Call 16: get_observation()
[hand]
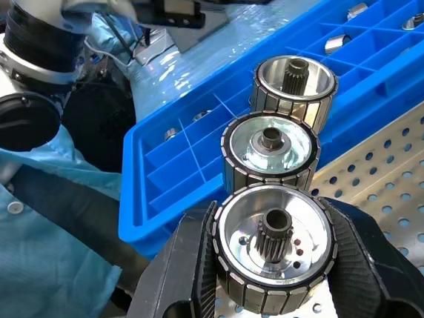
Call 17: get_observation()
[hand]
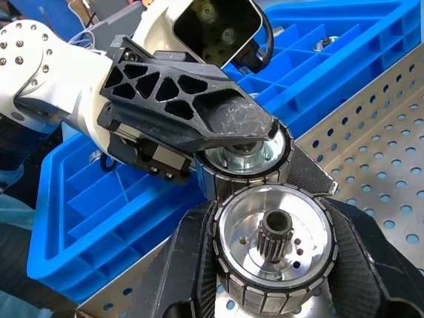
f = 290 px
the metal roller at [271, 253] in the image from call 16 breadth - 0.03 meters
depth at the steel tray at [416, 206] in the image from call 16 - 0.18 meters
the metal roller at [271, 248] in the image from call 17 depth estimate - 0.08 meters
